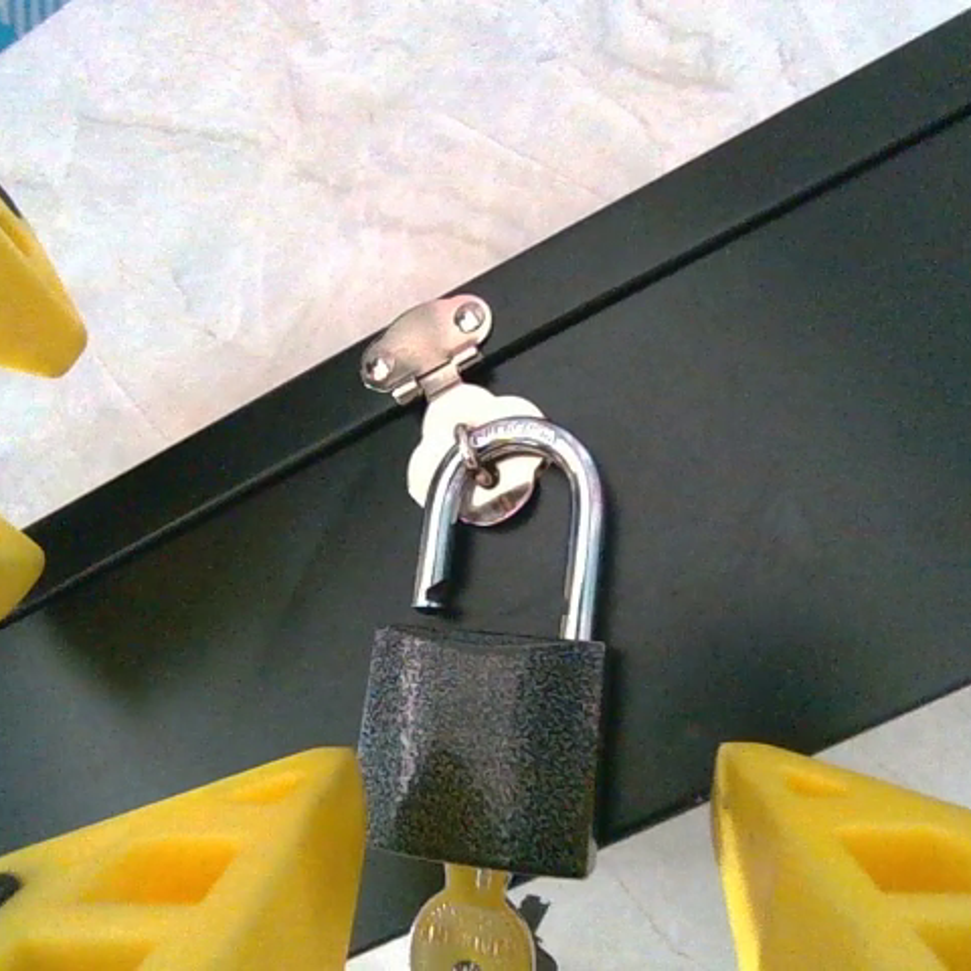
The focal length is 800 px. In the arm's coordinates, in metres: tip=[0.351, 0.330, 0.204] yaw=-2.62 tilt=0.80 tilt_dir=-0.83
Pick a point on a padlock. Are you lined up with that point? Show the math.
Padlock: at (484, 739)
Going straight down, the gripper lands at: (535, 787)
Offset right in the picture ≈ -0.005 m
Offset up in the picture ≈ 0.005 m
Picture right, in the arm's axes = (cos(yaw), sin(yaw)) = (cos(-2.62), sin(-2.62)) = (-0.867, -0.498)
Picture up, in the arm's axes = (-sin(yaw), cos(yaw)) = (0.498, -0.867)
Move = offset right * picture right + offset up * picture up = -0.005 * (-0.867, -0.498) + 0.005 * (0.498, -0.867) = (0.007, -0.002) m
Goal = tip + move = (0.351, 0.330) + (0.007, -0.002) = (0.358, 0.328) m
Length of the move = sqrt(0.007^2 + (-0.002)^2) = 0.007 m
Lined up (within 0.02 m)? 0.007 < 0.02, so yes
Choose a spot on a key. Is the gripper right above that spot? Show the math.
Key: at (460, 935)
Going straight down, the gripper lands at: (535, 787)
Offset right in the picture ≈ -0.011 m
Offset up in the picture ≈ -0.017 m
Picture right, in the arm's axes = (cos(yaw), sin(yaw)) = (cos(-2.62), sin(-2.62)) = (-0.867, -0.498)
Picture up, in the arm's axes = (-sin(yaw), cos(yaw)) = (0.498, -0.867)
Move = offset right * picture right + offset up * picture up = -0.011 * (-0.867, -0.498) + (-0.017) * (0.498, -0.867) = (0.001, 0.020) m
Goal = tip + move = (0.351, 0.330) + (0.001, 0.020) = (0.352, 0.350) m
Length of the move = sqrt(0.001^2 + 0.020^2) = 0.02002 m
Lined up (within 0.02 m)? 0.02002 >= 0.02, so no
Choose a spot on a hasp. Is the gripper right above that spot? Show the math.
Hasp: at (427, 348)
Going straight down, the gripper lands at: (535, 787)
Offset right in the picture ≈ -0.018 m
Offset up in the picture ≈ 0.063 m
Picture right, in the arm's axes = (cos(yaw), sin(yaw)) = (cos(-2.62), sin(-2.62)) = (-0.867, -0.498)
Picture up, in the arm's axes = (-sin(yaw), cos(yaw)) = (0.498, -0.867)
Move = offset right * picture right + offset up * picture up = -0.018 * (-0.867, -0.498) + 0.063 * (0.498, -0.867) = (0.047, -0.046) m
Goal = tip + move = (0.351, 0.330) + (0.047, -0.046) = (0.398, 0.284) m
Length of the move = sqrt(0.047^2 + (-0.046)^2) = 0.066 m
Lined up (within 0.02 m)? 0.066 >= 0.02, so no
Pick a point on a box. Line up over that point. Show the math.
Box: at (856, 405)
Going straight down, the gripper lands at: (535, 787)
Offset right in the picture ≈ 0.045 m
Offset up in the picture ≈ 0.049 m
Picture right, in the arm's axes = (cos(yaw), sin(yaw)) = (cos(-2.62), sin(-2.62)) = (-0.867, -0.498)
Picture up, in the arm's axes = (-sin(yaw), cos(yaw)) = (0.498, -0.867)
Move = offset right * picture right + offset up * picture up = 0.045 * (-0.867, -0.498) + 0.049 * (0.498, -0.867) = (-0.015, -0.065) m
Goal = tip + move = (0.351, 0.330) + (-0.015, -0.065) = (0.336, 0.265) m
Length of the move = sqrt((-0.015)^2 + (-0.065)^2) = 0.067 m
Lined up to begin with (within 0.02 m)? 0.067 >= 0.02, so no
